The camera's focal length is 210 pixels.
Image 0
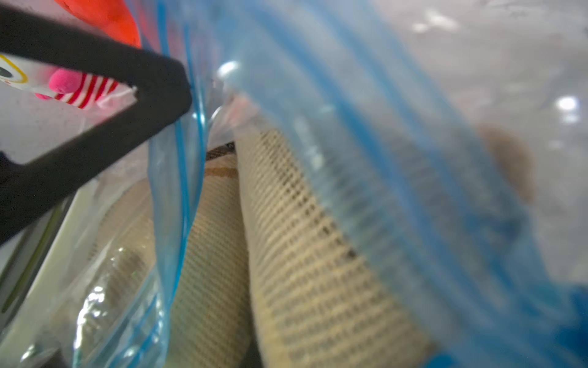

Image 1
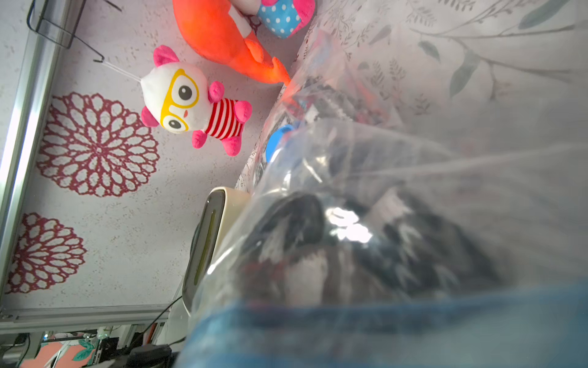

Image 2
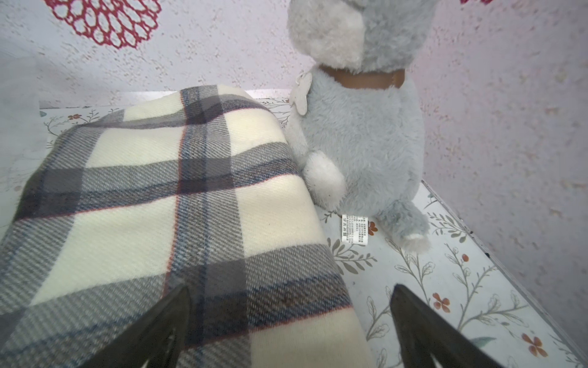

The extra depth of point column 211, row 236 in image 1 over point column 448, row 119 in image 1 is 17.4 cm.
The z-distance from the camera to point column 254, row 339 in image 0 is 11.0 cm.
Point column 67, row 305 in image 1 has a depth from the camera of 52.3 cm.
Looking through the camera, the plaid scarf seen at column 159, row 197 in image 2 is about 19.3 cm away.
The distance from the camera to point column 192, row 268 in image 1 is 38.3 cm.
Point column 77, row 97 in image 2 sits 39.9 cm from the camera.
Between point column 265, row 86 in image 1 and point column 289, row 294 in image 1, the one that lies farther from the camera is point column 265, row 86 in image 1.
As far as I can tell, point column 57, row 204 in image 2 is 17.3 cm from the camera.
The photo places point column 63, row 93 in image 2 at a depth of 39.2 cm.
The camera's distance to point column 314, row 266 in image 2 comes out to 15.6 cm.
